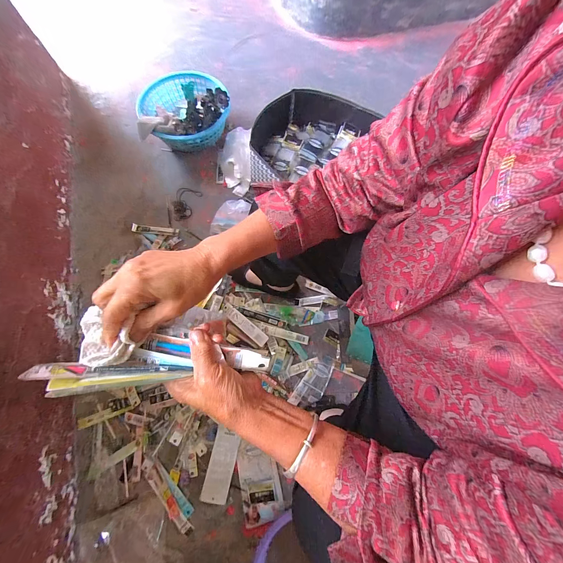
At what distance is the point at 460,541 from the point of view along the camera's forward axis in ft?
0.576

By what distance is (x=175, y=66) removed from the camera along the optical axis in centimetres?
111.7

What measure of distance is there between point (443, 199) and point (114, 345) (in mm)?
307

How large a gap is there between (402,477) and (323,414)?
0.394 m

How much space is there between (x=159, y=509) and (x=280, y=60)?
5.607ft

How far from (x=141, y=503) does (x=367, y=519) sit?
712mm

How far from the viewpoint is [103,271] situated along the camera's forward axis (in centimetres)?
81.7

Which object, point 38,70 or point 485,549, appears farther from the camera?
point 38,70

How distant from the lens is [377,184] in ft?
0.825

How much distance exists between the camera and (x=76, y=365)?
0.231m

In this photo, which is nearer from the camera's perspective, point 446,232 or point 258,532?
point 446,232

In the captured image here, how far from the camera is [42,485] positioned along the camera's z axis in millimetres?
572

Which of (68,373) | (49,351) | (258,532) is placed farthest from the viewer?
(49,351)

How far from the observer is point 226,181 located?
91.8 centimetres

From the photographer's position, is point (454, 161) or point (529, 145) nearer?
point (529, 145)

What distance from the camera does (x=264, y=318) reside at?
0.750 metres

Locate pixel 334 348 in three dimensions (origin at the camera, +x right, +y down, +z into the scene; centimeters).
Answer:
(15.9, 19.9, 73.5)

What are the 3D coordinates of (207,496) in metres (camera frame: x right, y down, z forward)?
(-0.188, 0.549, 0.628)

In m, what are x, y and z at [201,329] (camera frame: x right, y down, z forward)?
(-0.087, 0.052, 0.268)

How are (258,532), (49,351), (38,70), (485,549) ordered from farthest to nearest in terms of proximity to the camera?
1. (38,70)
2. (49,351)
3. (258,532)
4. (485,549)

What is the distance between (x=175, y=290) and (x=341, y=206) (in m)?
0.207

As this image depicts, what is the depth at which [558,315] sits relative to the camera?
111mm

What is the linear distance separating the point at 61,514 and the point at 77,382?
0.704 metres
